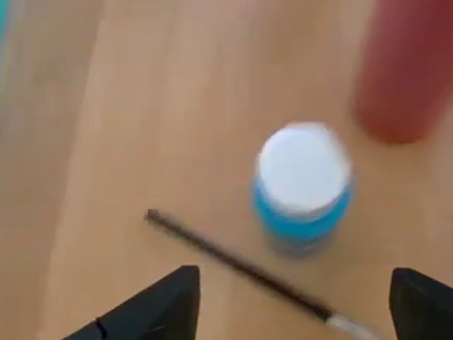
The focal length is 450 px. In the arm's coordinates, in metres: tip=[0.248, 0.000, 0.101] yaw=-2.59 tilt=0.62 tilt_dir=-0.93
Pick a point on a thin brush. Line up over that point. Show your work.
Thin brush: pixel (262, 280)
Going straight down, the gripper lands at: (289, 309)
Gap right in the image: about -0.014 m
Gap up in the image: about 0.014 m
Image right, in the arm's axes = (cos(yaw), sin(yaw)) = (cos(-2.59), sin(-2.59)) = (-0.852, -0.524)
Image up, in the arm's axes = (-sin(yaw), cos(yaw)) = (0.524, -0.852)
Move = gap right * image right + gap up * image up = -0.014 * (-0.852, -0.524) + 0.014 * (0.524, -0.852) = (0.019, -0.005) m
Goal = tip + move = (0.248, 0.000) + (0.019, -0.005) = (0.267, -0.005) m
Length of the move = sqrt(0.019^2 + (-0.005)^2) = 0.01965 m
Lined up already (within 0.02 m)? 0.01965 < 0.02, so yes
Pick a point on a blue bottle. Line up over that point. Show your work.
Blue bottle: pixel (300, 184)
Going straight down, the gripper lands at: (289, 309)
Gap right in the image: about 0.002 m
Gap up in the image: about 0.030 m
Image right, in the arm's axes = (cos(yaw), sin(yaw)) = (cos(-2.59), sin(-2.59)) = (-0.852, -0.524)
Image up, in the arm's axes = (-sin(yaw), cos(yaw)) = (0.524, -0.852)
Move = gap right * image right + gap up * image up = 0.002 * (-0.852, -0.524) + 0.030 * (0.524, -0.852) = (0.014, -0.027) m
Goal = tip + move = (0.248, 0.000) + (0.014, -0.027) = (0.262, -0.027) m
Length of the move = sqrt(0.014^2 + (-0.027)^2) = 0.030 m
Lined up already (within 0.02 m)? 0.030 >= 0.02, so no
